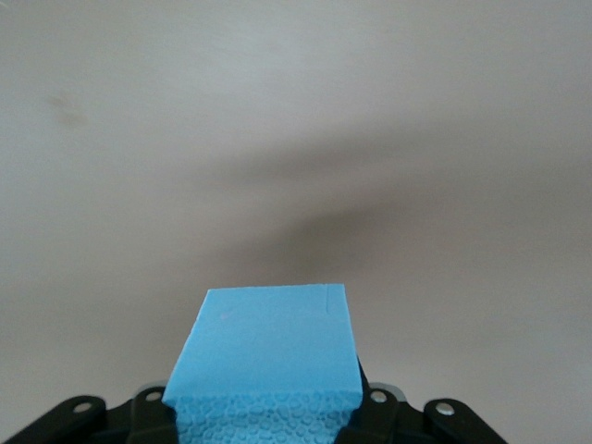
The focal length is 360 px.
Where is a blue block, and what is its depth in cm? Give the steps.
Pixel: (265, 370)
Edges: (176, 363), (357, 363)
Apparent size = 357 - 176 = 181 px
Real size ≈ 6.6 cm
Distance = focal length · real size / apparent size = 360 · 6.6 / 181 = 13.1 cm
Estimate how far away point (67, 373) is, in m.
0.43
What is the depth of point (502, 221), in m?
0.38
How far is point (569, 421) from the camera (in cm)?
48.1
